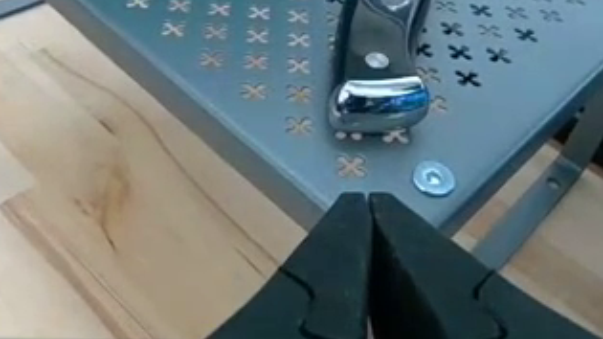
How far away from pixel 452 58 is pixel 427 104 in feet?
0.12

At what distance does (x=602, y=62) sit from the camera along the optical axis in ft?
0.57

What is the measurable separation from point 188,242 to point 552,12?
180 millimetres

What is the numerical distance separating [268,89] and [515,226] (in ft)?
0.65

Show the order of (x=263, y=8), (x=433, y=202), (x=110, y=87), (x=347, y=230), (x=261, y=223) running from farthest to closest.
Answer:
1. (x=110, y=87)
2. (x=261, y=223)
3. (x=263, y=8)
4. (x=433, y=202)
5. (x=347, y=230)

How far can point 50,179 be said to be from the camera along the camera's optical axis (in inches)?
11.73

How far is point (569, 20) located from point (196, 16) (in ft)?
0.37

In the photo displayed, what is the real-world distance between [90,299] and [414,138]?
0.563 feet

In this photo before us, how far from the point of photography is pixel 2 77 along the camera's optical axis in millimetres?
338

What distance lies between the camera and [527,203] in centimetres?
31.7

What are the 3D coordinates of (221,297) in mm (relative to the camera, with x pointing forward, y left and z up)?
(268, 34, -54)

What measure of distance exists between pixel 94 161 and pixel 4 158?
4.3 centimetres

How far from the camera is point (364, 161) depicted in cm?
14.1

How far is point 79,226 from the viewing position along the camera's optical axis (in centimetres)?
28.2

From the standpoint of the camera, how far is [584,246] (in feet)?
1.01

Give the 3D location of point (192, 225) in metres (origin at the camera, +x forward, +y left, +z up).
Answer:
(0.290, 0.050, -0.025)

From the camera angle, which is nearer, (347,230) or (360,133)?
(347,230)

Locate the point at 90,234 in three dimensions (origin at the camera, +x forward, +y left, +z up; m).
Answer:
(0.281, 0.094, -0.029)

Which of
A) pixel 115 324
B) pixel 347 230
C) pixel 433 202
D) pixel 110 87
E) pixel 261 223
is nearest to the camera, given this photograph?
pixel 347 230

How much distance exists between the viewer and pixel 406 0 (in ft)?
0.54

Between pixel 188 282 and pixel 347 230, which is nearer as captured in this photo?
pixel 347 230

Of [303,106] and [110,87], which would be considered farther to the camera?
[110,87]

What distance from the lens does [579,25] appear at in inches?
7.31
